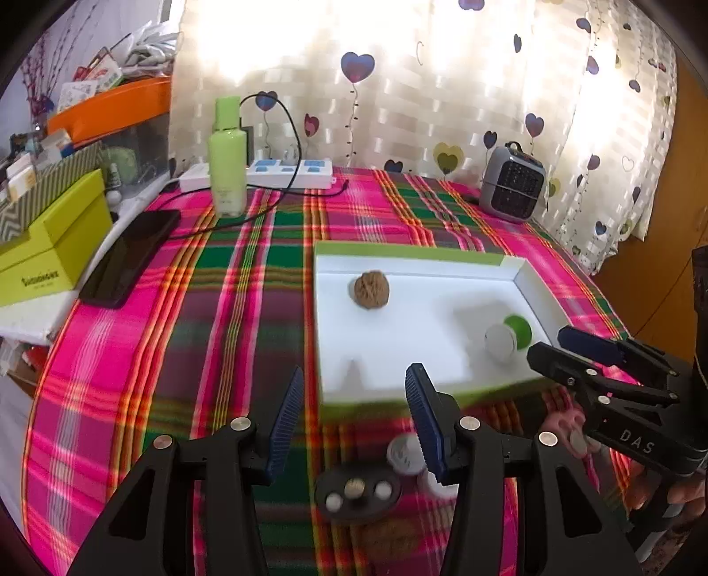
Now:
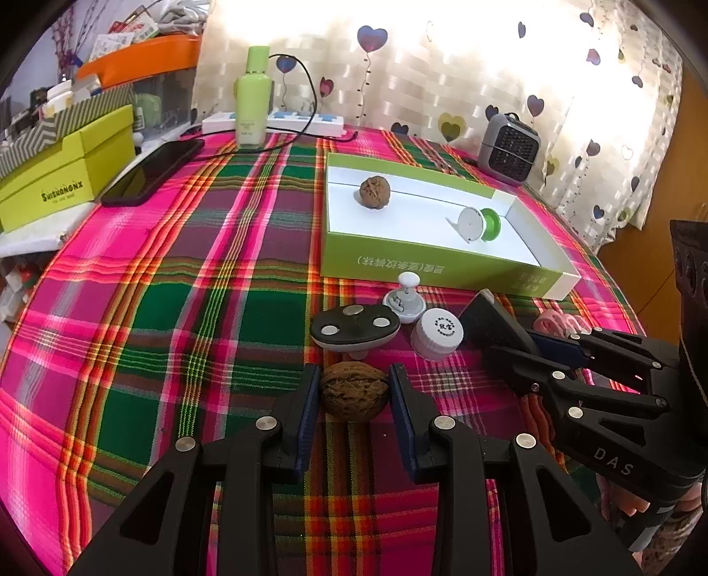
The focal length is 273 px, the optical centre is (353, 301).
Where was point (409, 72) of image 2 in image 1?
[401, 103]
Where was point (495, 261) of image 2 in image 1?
[505, 386]
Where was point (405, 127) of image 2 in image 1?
[399, 164]
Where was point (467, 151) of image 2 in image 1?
[465, 184]
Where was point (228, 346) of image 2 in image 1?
hidden
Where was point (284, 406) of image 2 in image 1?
on the gripper
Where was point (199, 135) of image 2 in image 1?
[178, 194]
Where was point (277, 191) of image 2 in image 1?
[262, 293]
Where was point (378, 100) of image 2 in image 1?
[368, 138]
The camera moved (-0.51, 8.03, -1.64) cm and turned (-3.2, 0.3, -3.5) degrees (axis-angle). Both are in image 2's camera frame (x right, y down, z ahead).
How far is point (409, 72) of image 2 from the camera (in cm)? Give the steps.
In image 1: (401, 103)
Lens distortion: too large to triangulate
Depth by eye ≈ 41.5 cm
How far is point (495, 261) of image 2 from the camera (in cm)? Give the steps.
In image 1: (505, 386)
Lens distortion: too large to triangulate
Depth by eye ≈ 17.0 cm
